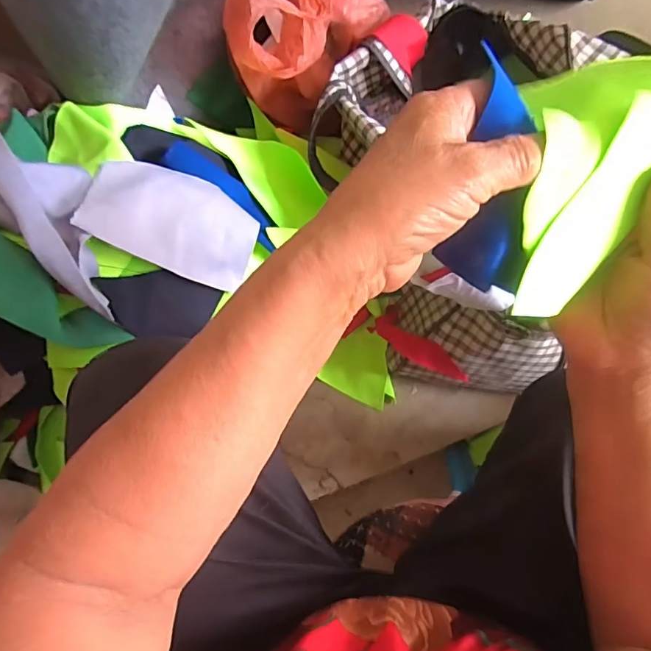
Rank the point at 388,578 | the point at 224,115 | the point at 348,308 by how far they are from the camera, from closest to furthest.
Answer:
1. the point at 348,308
2. the point at 388,578
3. the point at 224,115

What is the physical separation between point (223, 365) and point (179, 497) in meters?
0.062

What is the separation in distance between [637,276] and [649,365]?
0.052 m

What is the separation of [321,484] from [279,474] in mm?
356

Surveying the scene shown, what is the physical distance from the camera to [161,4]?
44.2cm

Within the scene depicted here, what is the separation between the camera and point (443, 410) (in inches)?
26.41

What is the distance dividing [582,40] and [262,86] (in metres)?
0.365

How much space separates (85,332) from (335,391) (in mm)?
332

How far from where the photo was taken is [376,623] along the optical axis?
0.300m

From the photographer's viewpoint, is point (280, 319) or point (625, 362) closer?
point (280, 319)

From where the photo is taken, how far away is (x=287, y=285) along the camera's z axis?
0.652 feet

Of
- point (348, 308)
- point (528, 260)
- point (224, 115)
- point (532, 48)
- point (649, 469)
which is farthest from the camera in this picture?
point (224, 115)

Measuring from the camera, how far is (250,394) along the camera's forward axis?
20.9 cm

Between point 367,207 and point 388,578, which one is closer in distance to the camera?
point 367,207

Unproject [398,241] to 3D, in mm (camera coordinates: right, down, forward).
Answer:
(31, -34, 198)

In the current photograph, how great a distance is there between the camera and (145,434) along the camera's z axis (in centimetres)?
20.5

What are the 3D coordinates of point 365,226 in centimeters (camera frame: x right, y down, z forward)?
(1.7, -3.9, 19.4)

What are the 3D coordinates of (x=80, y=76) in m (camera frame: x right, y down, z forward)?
(-0.238, -0.241, 0.501)

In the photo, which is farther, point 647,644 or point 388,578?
point 388,578

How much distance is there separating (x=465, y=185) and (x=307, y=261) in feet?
0.235

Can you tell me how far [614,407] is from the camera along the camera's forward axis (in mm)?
275

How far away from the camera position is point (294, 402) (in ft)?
0.793

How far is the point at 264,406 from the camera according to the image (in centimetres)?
21.8
